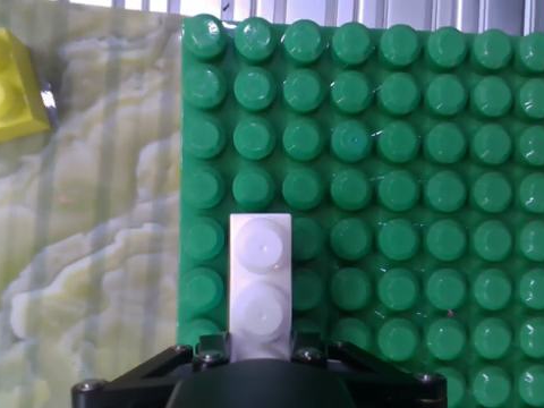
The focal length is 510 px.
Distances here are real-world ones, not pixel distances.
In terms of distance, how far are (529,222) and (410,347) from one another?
8.6cm

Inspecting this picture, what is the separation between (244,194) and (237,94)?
0.045m

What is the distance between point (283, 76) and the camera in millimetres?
239

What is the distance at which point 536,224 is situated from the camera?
0.811ft

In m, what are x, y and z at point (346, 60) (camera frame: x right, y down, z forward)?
(0.034, -0.067, 0.238)

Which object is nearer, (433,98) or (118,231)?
(433,98)

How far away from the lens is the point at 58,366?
362mm

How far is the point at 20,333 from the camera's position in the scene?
1.181 feet

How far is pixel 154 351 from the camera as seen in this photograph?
1.215 feet

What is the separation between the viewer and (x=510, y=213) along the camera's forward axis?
0.249m

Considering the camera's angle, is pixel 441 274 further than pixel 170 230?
No

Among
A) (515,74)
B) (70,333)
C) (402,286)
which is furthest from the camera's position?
(70,333)

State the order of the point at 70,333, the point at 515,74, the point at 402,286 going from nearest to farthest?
the point at 402,286, the point at 515,74, the point at 70,333

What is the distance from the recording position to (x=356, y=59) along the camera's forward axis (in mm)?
238

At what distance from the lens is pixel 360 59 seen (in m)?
0.238

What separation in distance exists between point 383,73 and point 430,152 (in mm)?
44

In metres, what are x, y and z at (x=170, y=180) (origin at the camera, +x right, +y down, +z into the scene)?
(-0.074, -0.017, 0.375)

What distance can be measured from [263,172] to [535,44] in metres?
0.148

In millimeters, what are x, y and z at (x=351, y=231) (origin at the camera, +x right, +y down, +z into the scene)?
(36, 13, 232)

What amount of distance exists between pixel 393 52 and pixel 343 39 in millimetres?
24

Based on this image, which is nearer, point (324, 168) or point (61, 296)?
point (324, 168)

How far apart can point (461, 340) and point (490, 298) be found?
0.080 feet

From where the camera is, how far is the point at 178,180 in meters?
0.376
